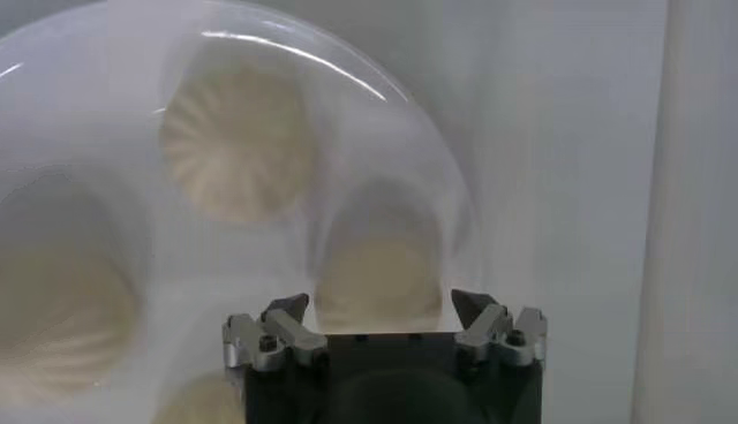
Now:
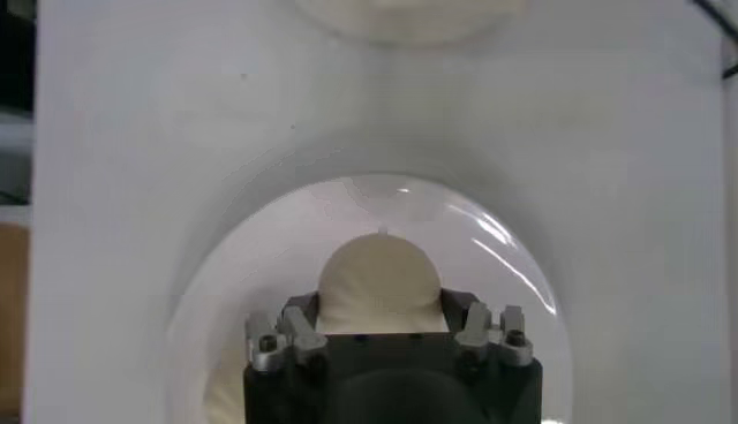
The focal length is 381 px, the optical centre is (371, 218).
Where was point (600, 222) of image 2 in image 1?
[526, 105]
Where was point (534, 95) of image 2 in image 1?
out of view
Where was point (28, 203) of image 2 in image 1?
out of view
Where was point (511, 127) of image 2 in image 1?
out of view
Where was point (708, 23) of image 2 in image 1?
out of view
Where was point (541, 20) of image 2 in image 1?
out of view
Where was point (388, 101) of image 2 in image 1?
out of view
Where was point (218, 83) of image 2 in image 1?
out of view
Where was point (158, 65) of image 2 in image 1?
out of view
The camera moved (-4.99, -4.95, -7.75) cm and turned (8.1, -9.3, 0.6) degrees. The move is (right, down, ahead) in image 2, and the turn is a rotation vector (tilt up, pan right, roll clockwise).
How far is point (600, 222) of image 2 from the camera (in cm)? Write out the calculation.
Same point in image 1: (526, 105)
Lens distortion: small
Without the rotation = (526, 105) rotated by (-8.1, 9.3, -0.6) degrees = (596, 153)
Disparity in y = 153 - 222 = -69 px
Pixels from centre = 153 - 218 = -65 px
Depth = (focal length * move down - pixels from centre * move ahead) / disparity = (381 * (-4.95) - (-65) * (-7.75)) / (-69) = (-1885.95 - 503.75) / (-69) = -2389.7 / (-69) = 34.6 cm
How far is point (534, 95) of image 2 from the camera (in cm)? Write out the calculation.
Same point in image 1: out of view, so can't triangulate
Depth by eye ≈ 34.0 cm
